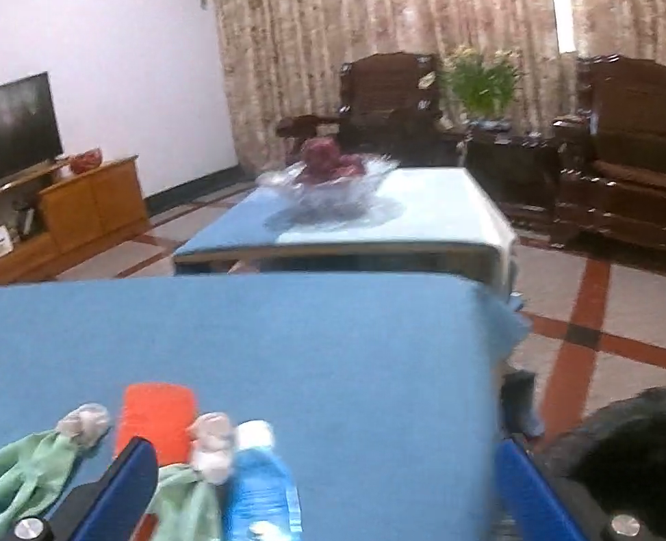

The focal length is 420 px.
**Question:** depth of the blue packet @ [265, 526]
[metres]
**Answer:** 0.22 meters

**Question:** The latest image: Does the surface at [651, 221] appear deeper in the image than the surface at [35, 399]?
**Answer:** yes

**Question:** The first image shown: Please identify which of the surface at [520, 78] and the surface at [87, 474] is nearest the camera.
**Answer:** the surface at [87, 474]

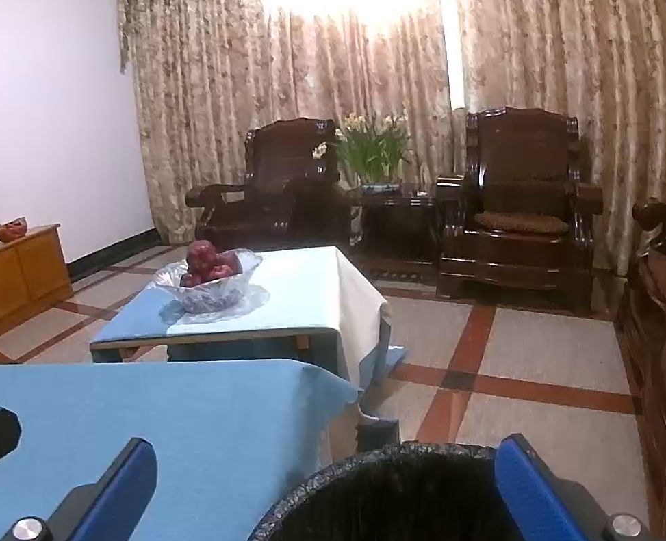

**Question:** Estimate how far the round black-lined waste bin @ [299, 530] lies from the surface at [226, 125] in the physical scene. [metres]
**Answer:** 3.45 meters

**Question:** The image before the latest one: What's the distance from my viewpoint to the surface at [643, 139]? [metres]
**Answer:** 1.71 meters

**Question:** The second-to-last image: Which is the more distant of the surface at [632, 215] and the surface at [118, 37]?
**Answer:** the surface at [118, 37]

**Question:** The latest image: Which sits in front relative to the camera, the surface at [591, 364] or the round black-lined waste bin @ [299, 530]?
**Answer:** the round black-lined waste bin @ [299, 530]

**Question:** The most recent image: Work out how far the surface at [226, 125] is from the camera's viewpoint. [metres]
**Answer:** 3.34 meters

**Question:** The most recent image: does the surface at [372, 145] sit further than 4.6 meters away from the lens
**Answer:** no

